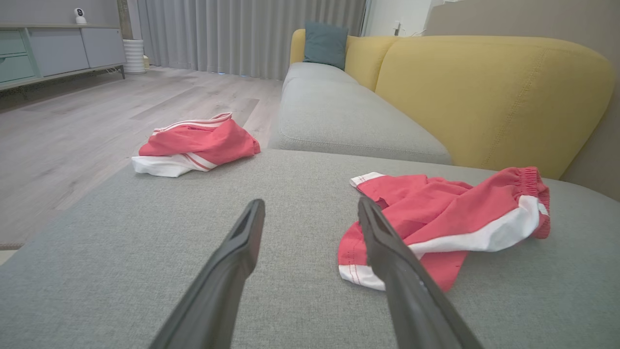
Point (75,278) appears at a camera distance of 20.5 centimeters.
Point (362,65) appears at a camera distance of 192.3 centimeters.
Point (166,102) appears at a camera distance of 190.9 centimeters.
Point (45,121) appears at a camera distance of 133.7 centimeters.
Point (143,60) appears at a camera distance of 279.4 centimeters.
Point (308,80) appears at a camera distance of 138.5 centimeters.
